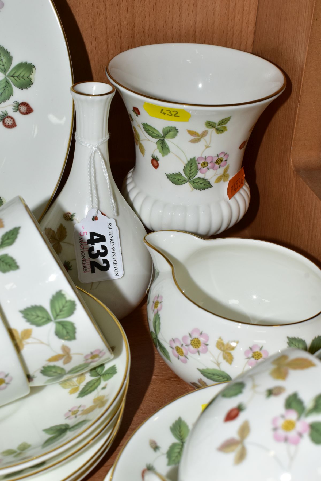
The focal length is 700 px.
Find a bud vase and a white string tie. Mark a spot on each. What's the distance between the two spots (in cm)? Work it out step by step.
Bud vase: pixel (106, 205), depth ≈ 37.2 cm
White string tie: pixel (93, 173), depth ≈ 36.5 cm
Gap across the image ≈ 1.7 cm
Depth gap = 37.2 - 36.5 = 0.7 cm
Straight-line distance = √(gap across the image² + depth gap²) = √(1.7² + 0.7²) = 1.8 cm
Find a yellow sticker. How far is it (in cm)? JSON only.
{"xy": [167, 113], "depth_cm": 36.0}
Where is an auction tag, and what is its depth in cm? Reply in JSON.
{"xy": [98, 249], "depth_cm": 37.2}
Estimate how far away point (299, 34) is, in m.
0.38
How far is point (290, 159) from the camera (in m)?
0.41
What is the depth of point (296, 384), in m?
0.26
